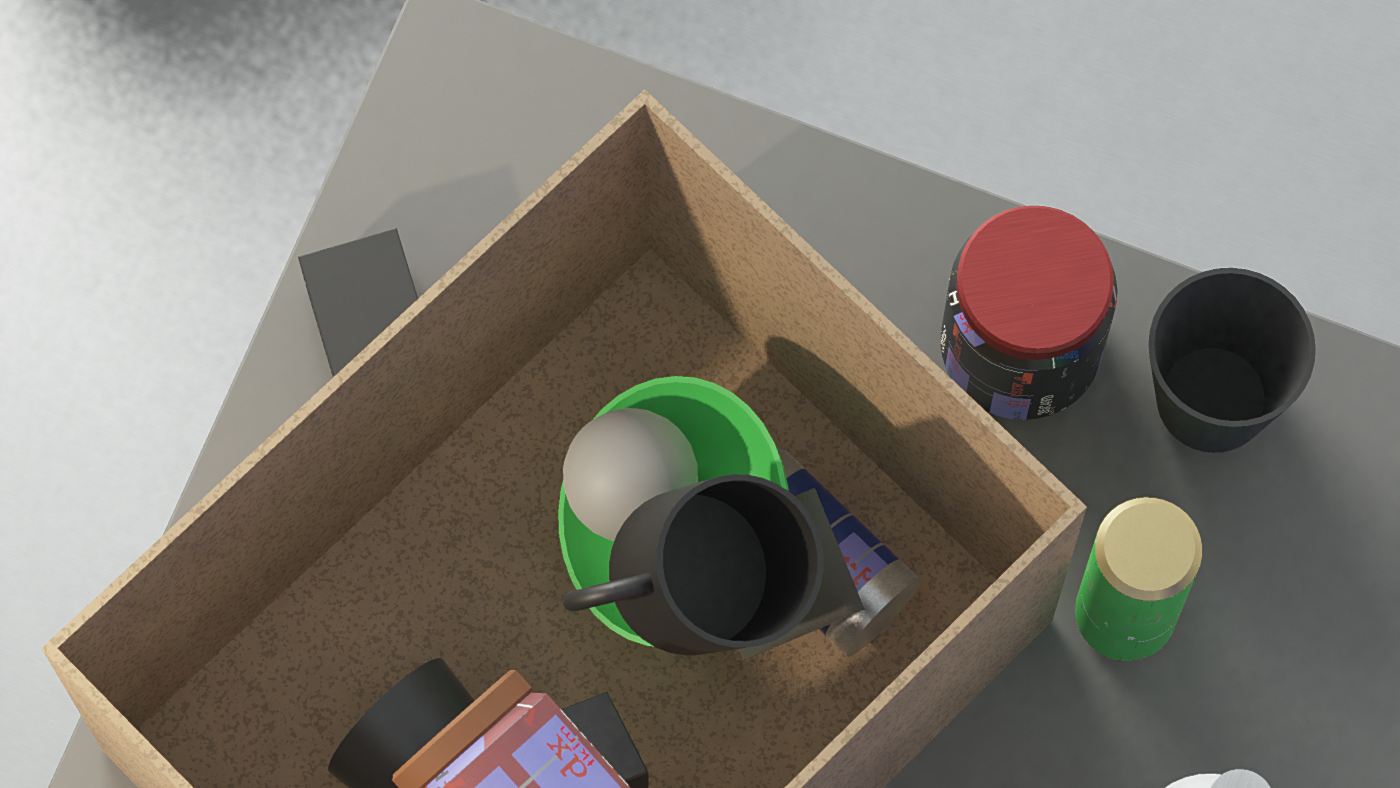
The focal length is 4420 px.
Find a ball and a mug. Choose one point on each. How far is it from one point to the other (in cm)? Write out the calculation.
Ball: pixel (624, 466), depth ≈ 221.5 cm
Mug: pixel (712, 567), depth ≈ 219.4 cm
Offset across the image ≈ 6.7 cm
Depth offset = 221.5 - 219.4 = 2.1 cm
Total distance = √(offset across the image² + depth offset²) = √(6.7² + 2.1²) = 7.0 cm
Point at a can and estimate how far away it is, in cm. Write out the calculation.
Pixel: (1137, 578)
Edges: (1089, 560), (1185, 598)
Apparent size = √((1185 - 1089)² + (598 - 560)²) = 103 px
Actual size ≈ 5.1 cm
Depth = focal length × actual size / apparent size = 4420 × 5.1 / 103 = 218.9 cm
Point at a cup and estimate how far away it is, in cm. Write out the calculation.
Pixel: (1228, 357)
Edges: (1158, 410), (1292, 295)
Apparent size = √((1292 - 1158)² + (410 - 295)²) = 177 px
Actual size ≈ 9.1 cm
Depth = focal length × actual size / apparent size = 4420 × 9.1 / 177 = 227.2 cm
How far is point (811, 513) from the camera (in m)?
2.265
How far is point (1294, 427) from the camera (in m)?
2.344
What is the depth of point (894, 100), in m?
3.383
